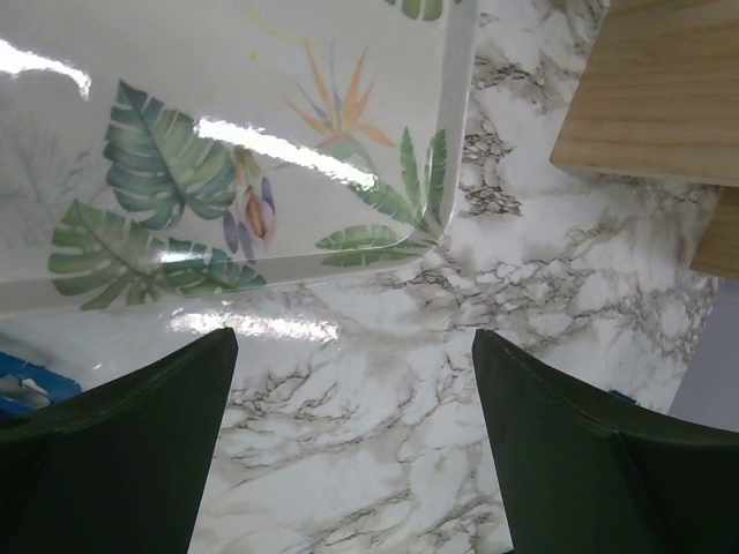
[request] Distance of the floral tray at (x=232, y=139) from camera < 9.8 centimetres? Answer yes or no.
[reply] no
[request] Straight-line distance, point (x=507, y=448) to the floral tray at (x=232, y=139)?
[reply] ~18.6 centimetres
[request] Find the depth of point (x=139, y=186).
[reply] ~20.5 centimetres
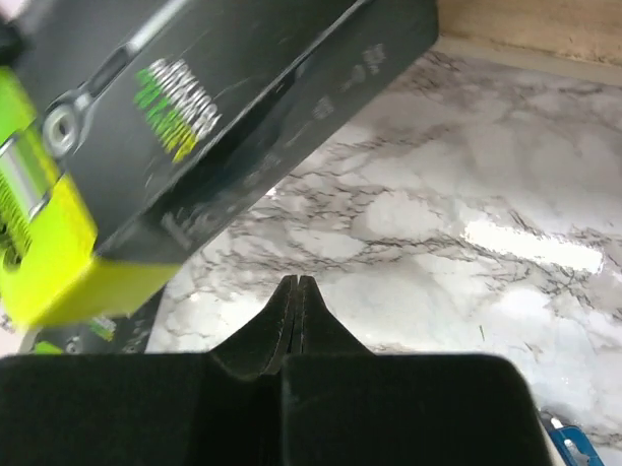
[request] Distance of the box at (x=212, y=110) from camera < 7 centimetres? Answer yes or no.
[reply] no
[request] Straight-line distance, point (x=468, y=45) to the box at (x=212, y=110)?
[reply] ~9.8 centimetres
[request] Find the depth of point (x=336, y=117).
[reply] ~15.0 centimetres
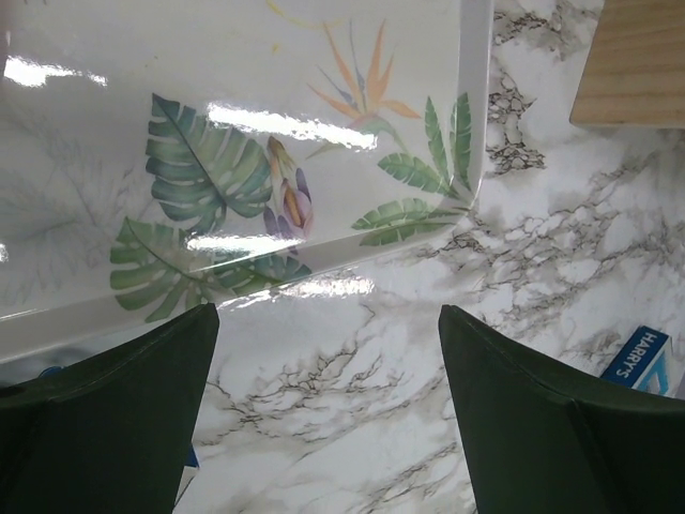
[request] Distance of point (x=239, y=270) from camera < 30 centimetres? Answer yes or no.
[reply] yes
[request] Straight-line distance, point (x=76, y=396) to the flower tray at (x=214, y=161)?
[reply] ~14.2 centimetres
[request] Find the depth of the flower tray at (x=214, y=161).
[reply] ~19.6 centimetres
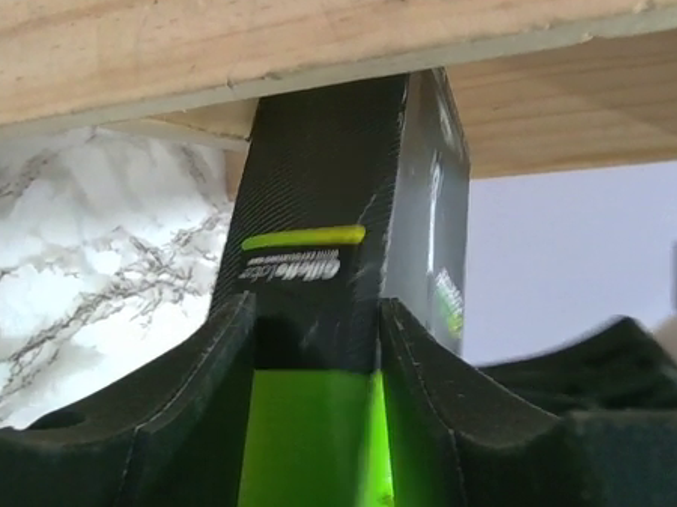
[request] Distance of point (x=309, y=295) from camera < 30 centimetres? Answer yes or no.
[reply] yes
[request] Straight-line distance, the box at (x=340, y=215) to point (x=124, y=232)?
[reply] ~32.5 centimetres
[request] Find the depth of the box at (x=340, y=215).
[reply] ~15.6 centimetres
